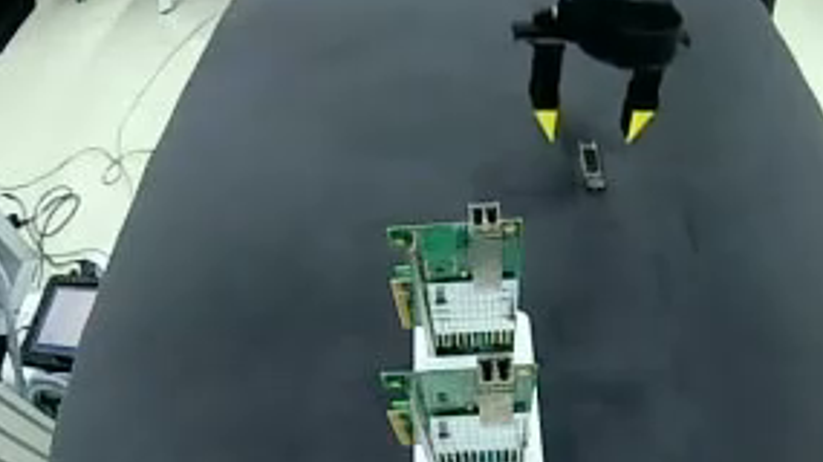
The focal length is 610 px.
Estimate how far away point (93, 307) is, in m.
0.440
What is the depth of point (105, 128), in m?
1.705
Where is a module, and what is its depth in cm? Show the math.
Location: (457, 269)
Opposite edges: (391, 278), (518, 278)
Apparent span = 518 - 391 = 127 px
True span ~ 6.7 cm
Distance from the camera = focal length * true span / apparent span = 610 * 6.7 / 127 = 32.2 cm
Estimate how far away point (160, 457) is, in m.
0.372
